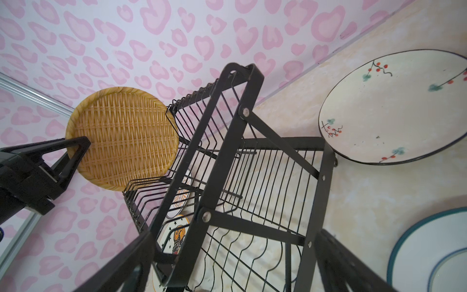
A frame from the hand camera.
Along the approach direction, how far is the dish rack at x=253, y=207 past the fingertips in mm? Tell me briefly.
About 228 mm, forward only.

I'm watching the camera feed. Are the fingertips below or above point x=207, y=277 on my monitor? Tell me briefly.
The fingertips appear above point x=207, y=277 in the shot.

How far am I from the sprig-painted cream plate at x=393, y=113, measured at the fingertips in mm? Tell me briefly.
Around 338 mm to the sprig-painted cream plate at x=393, y=113.

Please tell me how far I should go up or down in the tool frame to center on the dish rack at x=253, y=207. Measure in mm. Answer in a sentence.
The TCP, moving up or down in the gripper frame to center on the dish rack at x=253, y=207, needs to go 211 mm down.

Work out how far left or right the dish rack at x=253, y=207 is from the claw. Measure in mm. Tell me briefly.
Maybe 55 mm to the right.

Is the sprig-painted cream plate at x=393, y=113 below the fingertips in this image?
No.

